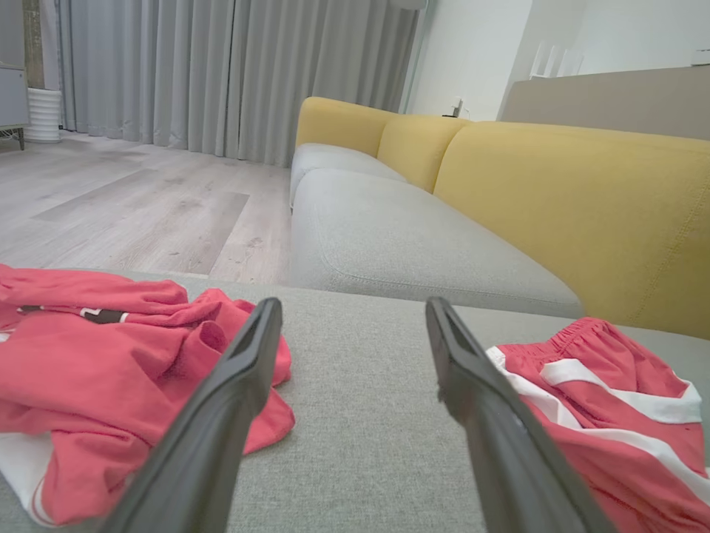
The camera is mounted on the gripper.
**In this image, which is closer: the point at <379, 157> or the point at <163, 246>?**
The point at <163, 246>.

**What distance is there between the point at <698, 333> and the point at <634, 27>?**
~136.8 centimetres.

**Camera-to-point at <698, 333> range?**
~68.4 centimetres.

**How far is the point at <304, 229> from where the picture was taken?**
~90.1 centimetres.

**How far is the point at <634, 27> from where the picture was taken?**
~140.8 centimetres.

